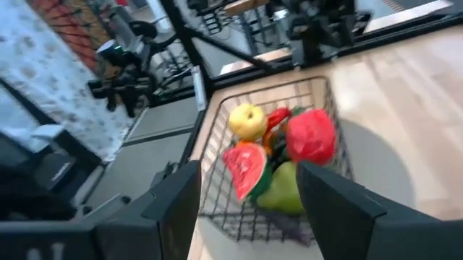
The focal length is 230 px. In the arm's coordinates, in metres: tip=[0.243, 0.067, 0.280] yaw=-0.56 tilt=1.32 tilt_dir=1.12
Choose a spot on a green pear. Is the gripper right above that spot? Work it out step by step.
Green pear: pixel (280, 199)
Where the gripper would land: below the picture
Gap right in the picture ≈ -0.017 m
Gap up in the picture ≈ 0.143 m
Picture right, in the arm's axes = (cos(yaw), sin(yaw)) = (cos(-0.56), sin(-0.56)) = (0.847, -0.531)
Picture up, in the arm's axes = (-sin(yaw), cos(yaw)) = (0.531, 0.847)
Move = gap right × picture right + gap up × picture up = -0.017 × (0.847, -0.531) + 0.143 × (0.531, 0.847) = (0.062, 0.130) m
Target = tip + move = (0.243, 0.067) + (0.062, 0.130) = (0.305, 0.197) m
Length of the move = √(0.062² + 0.130²) = 0.144 m
Lined up (within 0.02 m)? 0.144 ≥ 0.02, so no
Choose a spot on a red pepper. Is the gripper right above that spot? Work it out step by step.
Red pepper: pixel (282, 113)
Where the gripper would land: below the picture
Gap right in the picture ≈ 0.028 m
Gap up in the picture ≈ 0.328 m
Picture right, in the arm's axes = (cos(yaw), sin(yaw)) = (cos(-0.56), sin(-0.56)) = (0.847, -0.531)
Picture up, in the arm's axes = (-sin(yaw), cos(yaw)) = (0.531, 0.847)
Move = gap right × picture right + gap up × picture up = 0.028 × (0.847, -0.531) + 0.328 × (0.531, 0.847) = (0.198, 0.263) m
Target = tip + move = (0.243, 0.067) + (0.198, 0.263) = (0.441, 0.330) m
Length of the move = √(0.198² + 0.263²) = 0.329 m
Lined up (within 0.02 m)? 0.329 ≥ 0.02, so no
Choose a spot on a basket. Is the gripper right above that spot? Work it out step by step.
Basket: pixel (248, 223)
Where the gripper would land: below the picture
Gap right in the picture ≈ -0.087 m
Gap up in the picture ≈ 0.152 m
Picture right, in the arm's axes = (cos(yaw), sin(yaw)) = (cos(-0.56), sin(-0.56)) = (0.847, -0.531)
Picture up, in the arm's axes = (-sin(yaw), cos(yaw)) = (0.531, 0.847)
Move = gap right × picture right + gap up × picture up = -0.087 × (0.847, -0.531) + 0.152 × (0.531, 0.847) = (0.007, 0.175) m
Target = tip + move = (0.243, 0.067) + (0.007, 0.175) = (0.250, 0.242) m
Length of the move = √(0.007² + 0.175²) = 0.175 m
Lined up (within 0.02 m)? 0.175 ≥ 0.02, so no
